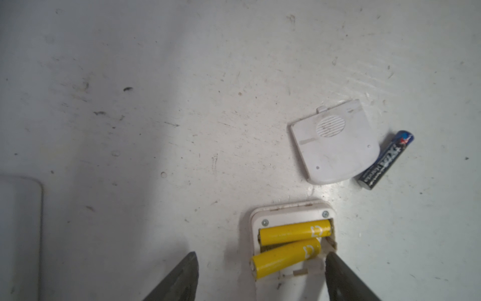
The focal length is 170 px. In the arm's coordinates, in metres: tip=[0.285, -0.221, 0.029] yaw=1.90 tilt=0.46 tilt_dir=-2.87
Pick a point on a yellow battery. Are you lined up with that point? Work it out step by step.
Yellow battery: at (268, 262)
Going straight down, the gripper lands at: (256, 260)
Offset right in the image ≈ 0.006 m
Offset up in the image ≈ 0.001 m
Image right, in the arm's axes = (cos(yaw), sin(yaw)) = (cos(1.90), sin(1.90)) = (-0.323, 0.946)
Image up, in the arm's axes = (-sin(yaw), cos(yaw)) = (-0.946, -0.323)
Move = offset right * image right + offset up * image up = 0.006 * (-0.323, 0.946) + 0.001 * (-0.946, -0.323) = (-0.003, 0.005) m
Target = tip + move = (0.285, -0.221) + (-0.003, 0.005) = (0.282, -0.216) m
Distance to move = sqrt((-0.003)^2 + 0.005^2) = 0.006 m
Lined up (within 0.02 m)? 0.006 < 0.02, so yes
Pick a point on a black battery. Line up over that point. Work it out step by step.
Black battery: at (371, 176)
Going straight down, the gripper lands at: (256, 260)
Offset right in the image ≈ 0.073 m
Offset up in the image ≈ 0.043 m
Image right, in the arm's axes = (cos(yaw), sin(yaw)) = (cos(1.90), sin(1.90)) = (-0.323, 0.946)
Image up, in the arm's axes = (-sin(yaw), cos(yaw)) = (-0.946, -0.323)
Move = offset right * image right + offset up * image up = 0.073 * (-0.323, 0.946) + 0.043 * (-0.946, -0.323) = (-0.064, 0.055) m
Target = tip + move = (0.285, -0.221) + (-0.064, 0.055) = (0.221, -0.166) m
Distance to move = sqrt((-0.064)^2 + 0.055^2) = 0.084 m
Lined up before the move (within 0.02 m)? 0.084 >= 0.02, so no
